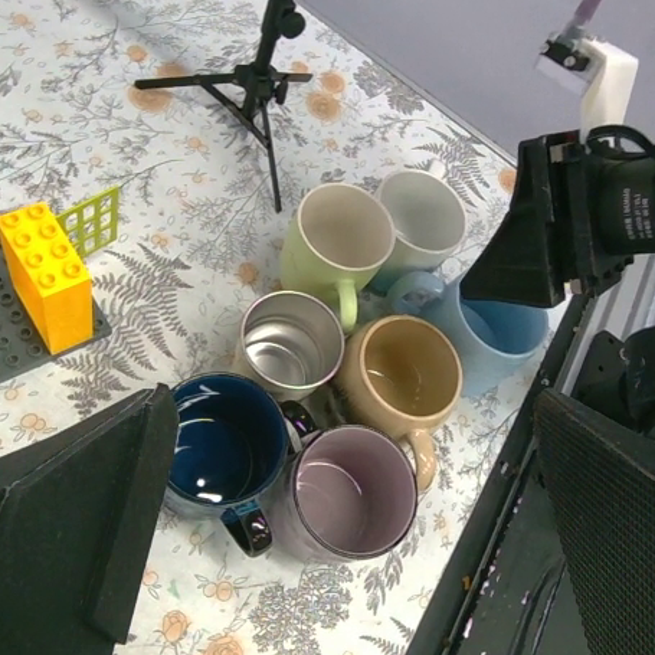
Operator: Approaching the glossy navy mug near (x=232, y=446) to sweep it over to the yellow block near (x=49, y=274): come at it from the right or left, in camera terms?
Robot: Right
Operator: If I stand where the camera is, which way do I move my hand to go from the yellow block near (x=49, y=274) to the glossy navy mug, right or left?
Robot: Right
